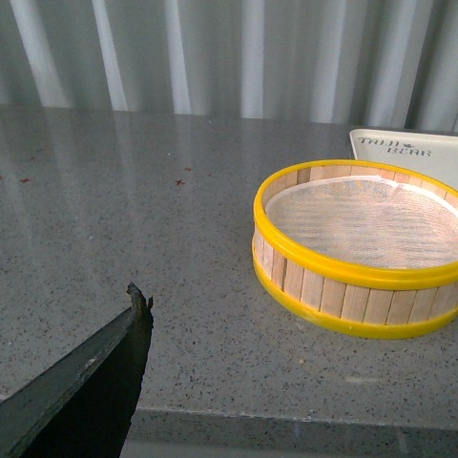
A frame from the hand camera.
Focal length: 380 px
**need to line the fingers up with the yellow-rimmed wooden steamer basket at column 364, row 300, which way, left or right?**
Right

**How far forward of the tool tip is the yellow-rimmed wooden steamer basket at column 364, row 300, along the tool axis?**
14 cm

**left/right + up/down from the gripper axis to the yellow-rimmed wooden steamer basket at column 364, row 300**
Right 6 cm, then down 11 cm

